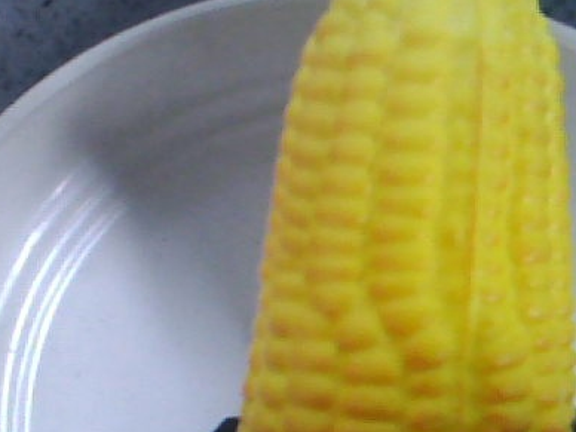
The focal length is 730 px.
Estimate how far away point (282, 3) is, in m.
0.123
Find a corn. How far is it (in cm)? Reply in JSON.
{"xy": [406, 417], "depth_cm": 8.4}
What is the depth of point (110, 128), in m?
0.137
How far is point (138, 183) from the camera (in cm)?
14.5
